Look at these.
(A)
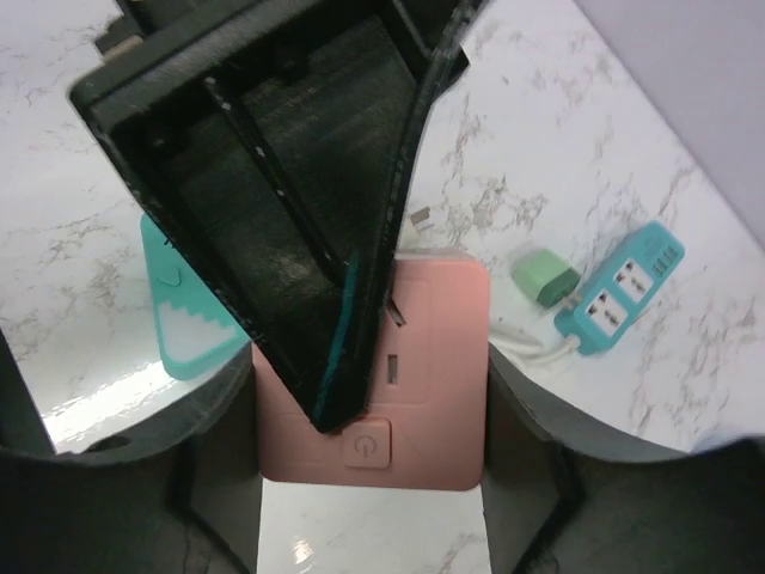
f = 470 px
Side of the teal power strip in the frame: right.
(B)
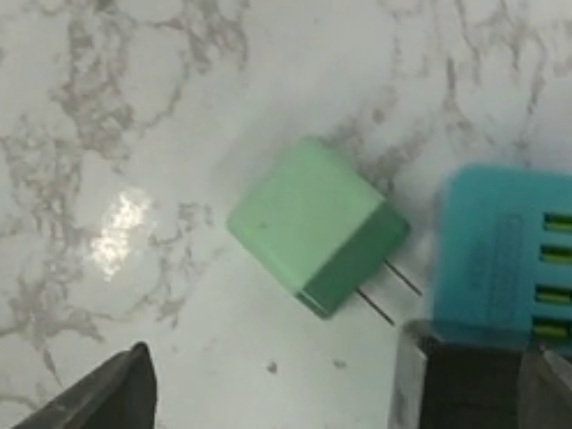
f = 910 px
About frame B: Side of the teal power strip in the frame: right.
